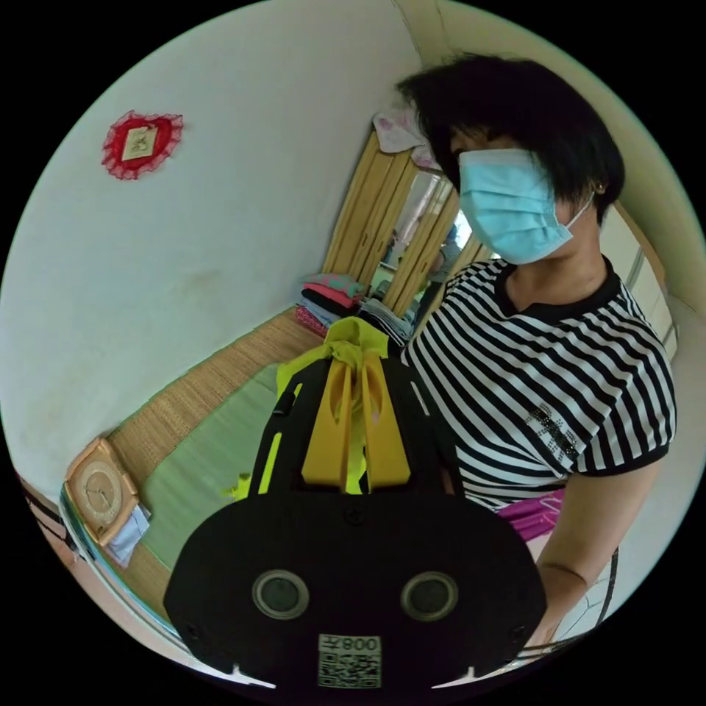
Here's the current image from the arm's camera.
Question: Compute the norm of the vector from the surface at 268,408 to the surface at 176,371. Give it in centimetres. Tell me briefly.
Answer: roughly 56.6 cm

Question: The surface at 237,247 and the surface at 263,328: which is further from the camera? Answer in a sentence.
Answer: That would be the surface at 263,328.

Question: Does the surface at 268,408 sit beyond the 40 cm mark from the camera? Write 1 for yes and 0 for no.
Answer: 1

Question: How much distance separates the camera from the surface at 220,429 (centimetres)? Answer in a sentence.
Answer: I'd say 82.8 cm.

Question: What's the 3D distance the surface at 220,429 to the surface at 237,247 (centimetres)? Tell me briefly.
Answer: roughly 88.6 cm

Question: Given 290 cm, is the surface at 237,356 nearer the camera than that? Write 1 for yes and 0 for no.
Answer: 1

